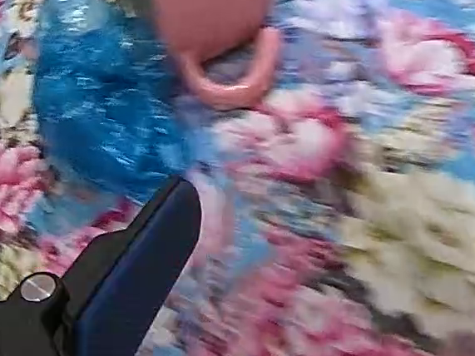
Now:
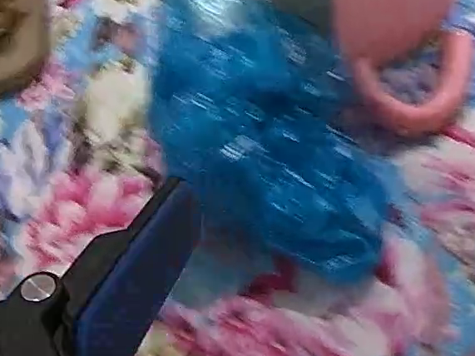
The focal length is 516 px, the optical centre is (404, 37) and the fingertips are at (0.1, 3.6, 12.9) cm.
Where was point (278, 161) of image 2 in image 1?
[112, 121]
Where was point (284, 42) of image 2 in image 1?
[121, 37]
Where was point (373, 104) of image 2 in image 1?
[195, 86]
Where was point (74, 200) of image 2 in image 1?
out of view
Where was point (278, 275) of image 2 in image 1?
[118, 211]
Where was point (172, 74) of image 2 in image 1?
[46, 61]
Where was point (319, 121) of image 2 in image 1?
[145, 94]
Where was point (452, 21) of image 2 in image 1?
[274, 23]
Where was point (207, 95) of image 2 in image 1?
[65, 75]
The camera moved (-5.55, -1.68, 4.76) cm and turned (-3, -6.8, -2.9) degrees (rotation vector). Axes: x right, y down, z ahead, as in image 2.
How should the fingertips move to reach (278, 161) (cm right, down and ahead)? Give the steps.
Same point in image 1: (112, 121)
Lens distortion: too large to triangulate
Depth ≈ 13.2 cm
Right of the camera ≈ -3.4 cm
Down from the camera ≈ 3.3 cm
From the fingertips = (right, down, depth) - fingertips = (-3.4, 3.3, 13.2) - (0.1, 3.6, 12.9) = (-3.5, -0.3, 0.3) cm
Between the fingers? maybe
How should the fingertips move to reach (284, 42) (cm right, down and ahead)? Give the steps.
Same point in image 1: (121, 37)
Lens distortion: too large to triangulate
Depth ≈ 15.0 cm
Right of the camera = (x - centre x) * depth / focal length = (284 - 404) * 15.0 / 516 = -3.5 cm
Down from the camera = (y - centre y) * depth / focal length = (42 - 37) * 15.0 / 516 = 0.1 cm
From the fingertips = (right, down, depth) - fingertips = (-3.5, 0.1, 15.0) - (0.1, 3.6, 12.9) = (-3.6, -3.5, 2.1) cm
Between the fingers? no
